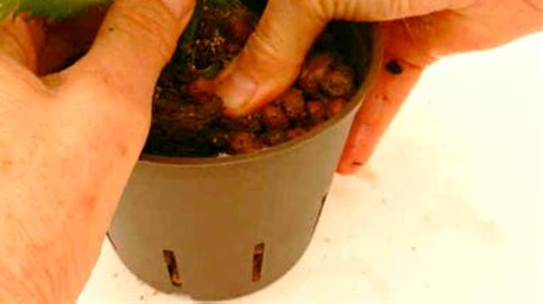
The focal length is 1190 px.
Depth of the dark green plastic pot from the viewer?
The depth is 50 cm.

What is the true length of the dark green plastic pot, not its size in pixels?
I'd guess 14 cm.

